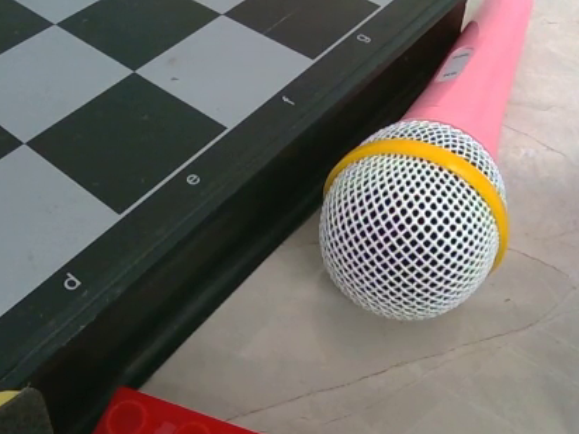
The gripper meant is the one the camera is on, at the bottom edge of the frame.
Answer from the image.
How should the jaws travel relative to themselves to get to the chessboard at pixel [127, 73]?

5.8 centimetres left, 3.7 centimetres up, 10.4 centimetres forward.

